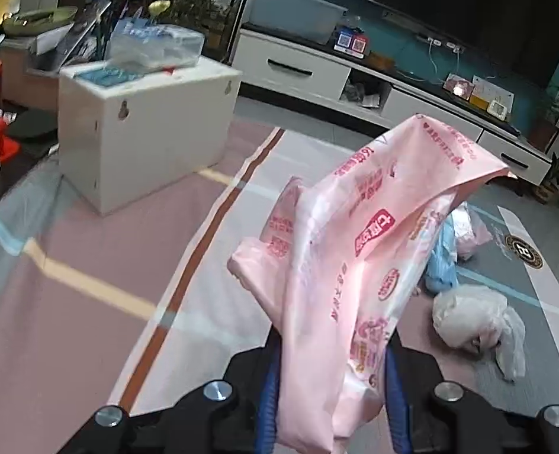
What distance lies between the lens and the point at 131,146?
1.012ft

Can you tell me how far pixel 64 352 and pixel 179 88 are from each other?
0.247m

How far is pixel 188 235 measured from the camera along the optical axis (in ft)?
1.107

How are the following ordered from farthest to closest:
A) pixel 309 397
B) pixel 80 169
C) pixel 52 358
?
pixel 80 169, pixel 52 358, pixel 309 397

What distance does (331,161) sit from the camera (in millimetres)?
544

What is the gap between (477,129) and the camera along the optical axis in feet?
6.008

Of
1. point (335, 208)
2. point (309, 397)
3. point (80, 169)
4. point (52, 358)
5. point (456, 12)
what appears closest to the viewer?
point (309, 397)

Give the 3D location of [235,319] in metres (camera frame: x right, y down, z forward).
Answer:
(-0.035, 0.071, 0.277)

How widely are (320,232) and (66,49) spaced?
0.529 meters

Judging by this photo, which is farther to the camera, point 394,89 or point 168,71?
point 394,89

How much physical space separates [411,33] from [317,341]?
2219mm

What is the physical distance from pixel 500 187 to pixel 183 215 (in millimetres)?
2305

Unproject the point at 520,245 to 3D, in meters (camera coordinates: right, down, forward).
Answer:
(0.408, 0.032, 0.521)

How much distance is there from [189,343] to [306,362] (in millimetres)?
181

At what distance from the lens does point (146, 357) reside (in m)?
0.230

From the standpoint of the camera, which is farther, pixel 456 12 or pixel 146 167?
pixel 456 12

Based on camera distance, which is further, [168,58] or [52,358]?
[168,58]

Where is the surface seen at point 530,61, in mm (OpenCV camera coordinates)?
(1558, -1086, 1738)

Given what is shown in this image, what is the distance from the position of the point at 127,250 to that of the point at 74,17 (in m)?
0.435

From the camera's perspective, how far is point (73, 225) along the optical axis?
0.991ft

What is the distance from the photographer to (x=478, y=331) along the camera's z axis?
0.278m

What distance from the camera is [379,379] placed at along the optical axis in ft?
0.308

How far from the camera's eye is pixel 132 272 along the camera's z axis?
285 mm
